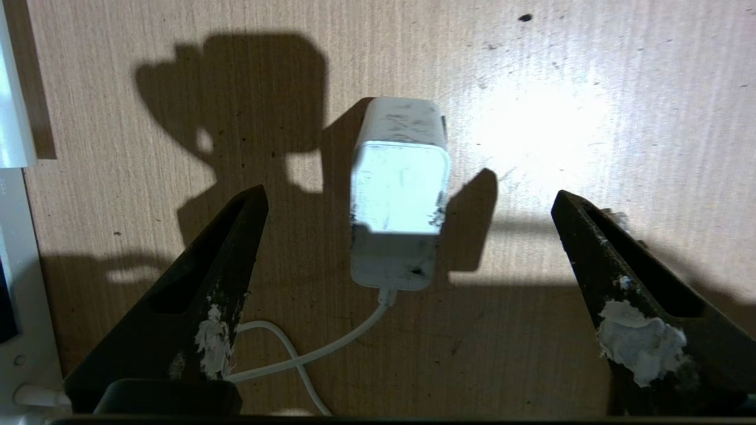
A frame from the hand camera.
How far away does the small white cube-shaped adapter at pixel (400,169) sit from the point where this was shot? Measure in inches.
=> 4.7 in
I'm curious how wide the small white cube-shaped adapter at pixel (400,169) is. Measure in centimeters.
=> 3.1 cm
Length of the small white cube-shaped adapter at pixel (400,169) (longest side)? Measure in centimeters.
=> 7.2 cm
